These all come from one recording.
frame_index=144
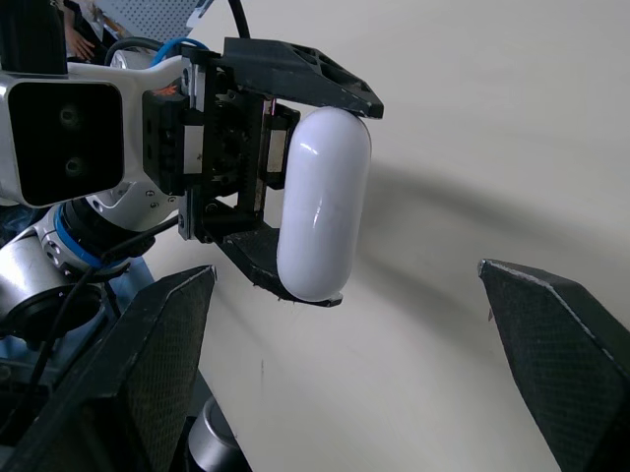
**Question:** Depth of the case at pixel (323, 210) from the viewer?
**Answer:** Around 0.093 meters.

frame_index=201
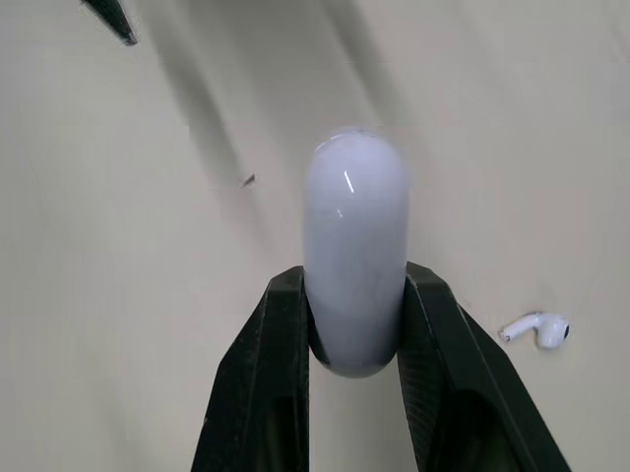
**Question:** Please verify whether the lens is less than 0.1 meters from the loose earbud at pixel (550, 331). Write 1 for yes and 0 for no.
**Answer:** 0

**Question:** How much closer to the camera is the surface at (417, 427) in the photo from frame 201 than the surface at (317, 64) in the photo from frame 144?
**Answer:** 0.035 meters.

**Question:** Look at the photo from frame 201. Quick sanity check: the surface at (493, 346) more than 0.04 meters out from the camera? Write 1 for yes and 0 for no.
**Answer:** 1

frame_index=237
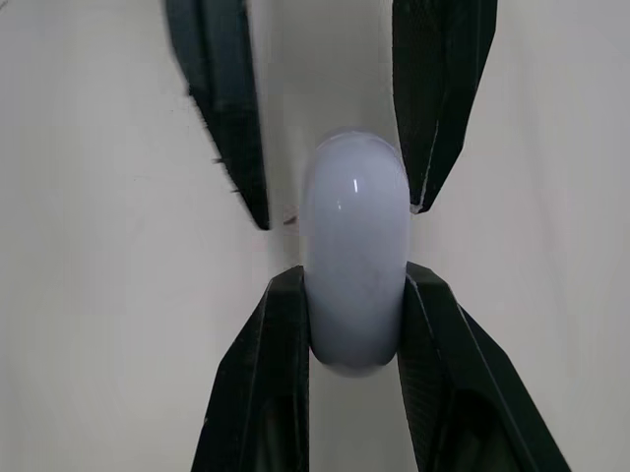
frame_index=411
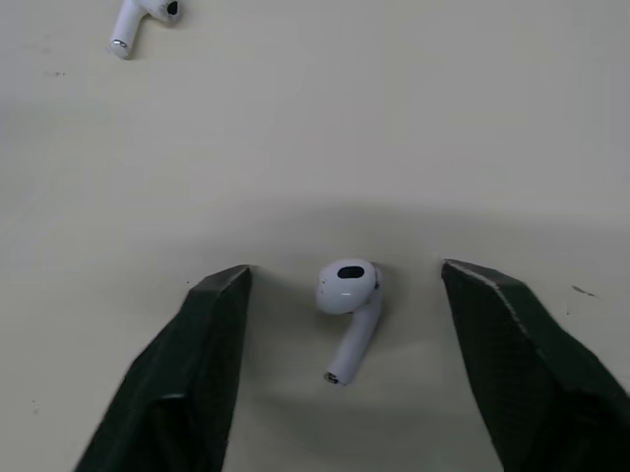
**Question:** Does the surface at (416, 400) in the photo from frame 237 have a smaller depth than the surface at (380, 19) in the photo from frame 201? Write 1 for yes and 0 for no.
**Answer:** 1

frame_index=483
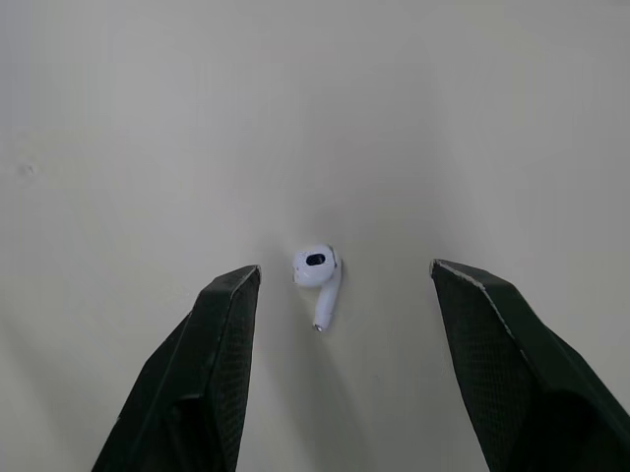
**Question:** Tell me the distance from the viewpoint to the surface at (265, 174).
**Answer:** Around 0.130 meters.

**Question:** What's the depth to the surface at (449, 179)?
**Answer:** Around 0.132 meters.

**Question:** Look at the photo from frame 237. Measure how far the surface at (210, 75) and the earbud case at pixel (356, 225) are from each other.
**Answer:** Around 0.038 meters.

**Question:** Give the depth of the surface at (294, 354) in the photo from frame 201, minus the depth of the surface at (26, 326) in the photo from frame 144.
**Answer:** -0.218 meters.

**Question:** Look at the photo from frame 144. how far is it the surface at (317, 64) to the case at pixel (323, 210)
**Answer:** Around 0.043 meters.

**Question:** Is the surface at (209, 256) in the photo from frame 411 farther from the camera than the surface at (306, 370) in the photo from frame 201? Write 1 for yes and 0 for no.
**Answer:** 1

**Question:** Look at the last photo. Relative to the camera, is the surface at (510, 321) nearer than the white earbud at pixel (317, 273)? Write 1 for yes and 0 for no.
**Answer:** 1

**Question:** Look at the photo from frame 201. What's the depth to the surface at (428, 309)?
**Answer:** Around 0.069 meters.

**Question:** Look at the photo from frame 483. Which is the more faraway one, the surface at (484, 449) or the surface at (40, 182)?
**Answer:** The surface at (40, 182).

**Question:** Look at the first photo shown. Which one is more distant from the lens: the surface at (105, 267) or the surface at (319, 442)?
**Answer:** The surface at (105, 267).

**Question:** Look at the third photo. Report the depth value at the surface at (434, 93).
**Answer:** Around 0.079 meters.

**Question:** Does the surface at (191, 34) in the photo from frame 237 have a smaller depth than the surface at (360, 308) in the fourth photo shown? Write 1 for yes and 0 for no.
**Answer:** 1

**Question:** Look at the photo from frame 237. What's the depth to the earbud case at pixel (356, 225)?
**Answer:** Around 0.070 meters.

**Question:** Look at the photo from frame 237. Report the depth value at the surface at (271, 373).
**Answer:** Around 0.063 meters.

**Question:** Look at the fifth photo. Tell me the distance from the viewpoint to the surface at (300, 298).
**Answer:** Around 0.130 meters.

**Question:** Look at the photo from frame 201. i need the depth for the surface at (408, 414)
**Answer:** Around 0.076 meters.

